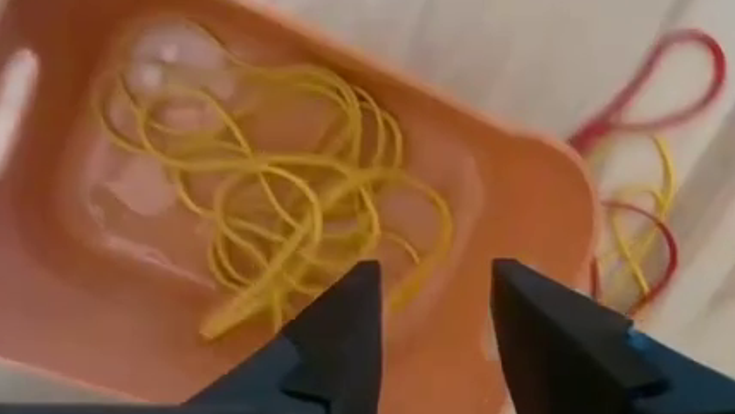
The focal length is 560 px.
Distance of point (632,210) from the lens, in inches?
=> 8.7 inches
How long would a straight line from point (479,320) to point (632,210) be, in inches?
=> 3.4 inches
What's the depth to point (550,105), in inches?
=> 8.0 inches
camera to point (242,263) distance pls
(in inches)
=> 7.5 inches
